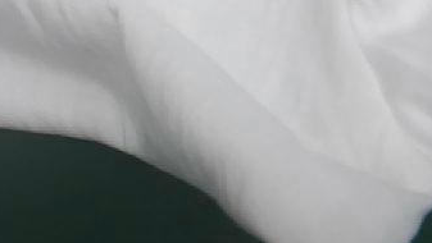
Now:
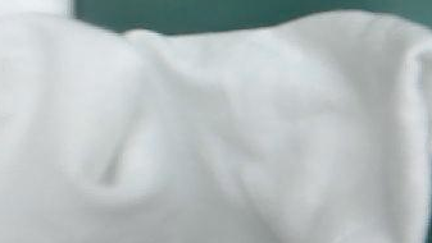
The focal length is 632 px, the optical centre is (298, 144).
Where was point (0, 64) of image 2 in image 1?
out of view
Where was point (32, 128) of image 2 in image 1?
out of view
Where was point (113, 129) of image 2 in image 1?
out of view
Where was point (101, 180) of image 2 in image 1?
out of view
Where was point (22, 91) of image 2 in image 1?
out of view
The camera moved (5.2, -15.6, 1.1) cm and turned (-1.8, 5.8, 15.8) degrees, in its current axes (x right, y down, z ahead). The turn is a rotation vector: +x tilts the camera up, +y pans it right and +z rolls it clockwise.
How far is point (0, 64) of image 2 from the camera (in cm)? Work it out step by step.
Same point in image 1: out of view, so can't triangulate
Depth by eye ≈ 13.4 cm
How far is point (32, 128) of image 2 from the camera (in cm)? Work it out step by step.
Same point in image 1: out of view, so can't triangulate
Depth by eye ≈ 13.7 cm
